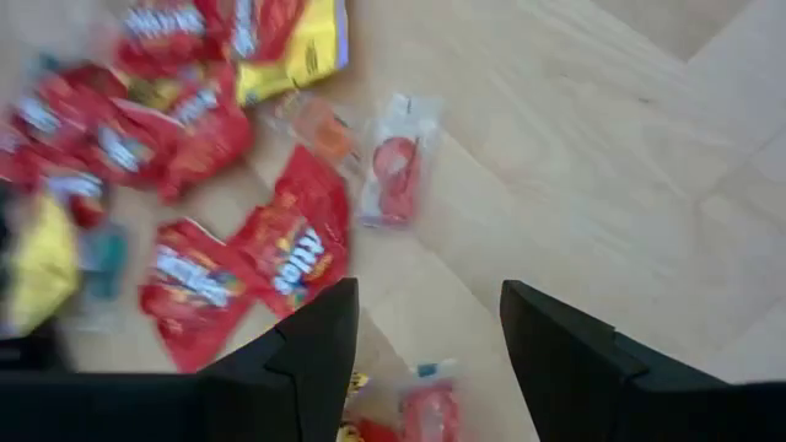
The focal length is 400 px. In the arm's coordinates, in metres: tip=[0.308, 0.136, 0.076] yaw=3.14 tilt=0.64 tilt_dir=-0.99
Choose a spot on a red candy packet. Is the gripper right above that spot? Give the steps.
Red candy packet: pixel (290, 240)
Where the gripper would land: (483, 290)
Error right in the picture ≈ -0.095 m
Error up in the picture ≈ 0.026 m
Picture right, in the arm's axes = (cos(yaw), sin(yaw)) = (cos(3.14), sin(3.14)) = (-1.000, 0.002)
Picture up, in the arm's axes = (-sin(yaw), cos(yaw)) = (-0.002, -1.000)
Move = error right × picture right + error up × picture up = -0.095 × (-1.000, 0.002) + 0.026 × (-0.002, -1.000) = (0.095, -0.026) m
New position = tip + move = (0.308, 0.136) + (0.095, -0.026) = (0.403, 0.110) m
Distance to move = √(0.095² + (-0.026)²) = 0.098 m
Lined up (within 0.02 m)? 0.098 ≥ 0.02, so no
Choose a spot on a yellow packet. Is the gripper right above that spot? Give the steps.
Yellow packet: pixel (44, 268)
Where the gripper would land: (483, 290)
Error right in the picture ≈ -0.271 m
Error up in the picture ≈ 0.013 m
Picture right, in the arm's axes = (cos(yaw), sin(yaw)) = (cos(3.14), sin(3.14)) = (-1.000, 0.002)
Picture up, in the arm's axes = (-sin(yaw), cos(yaw)) = (-0.002, -1.000)
Move = error right × picture right + error up × picture up = -0.271 × (-1.000, 0.002) + 0.013 × (-0.002, -1.000) = (0.271, -0.014) m
New position = tip + move = (0.308, 0.136) + (0.271, -0.014) = (0.579, 0.122) m
Distance to move = √(0.271² + (-0.014)²) = 0.271 m
Lined up (within 0.02 m)? 0.271 ≥ 0.02, so no
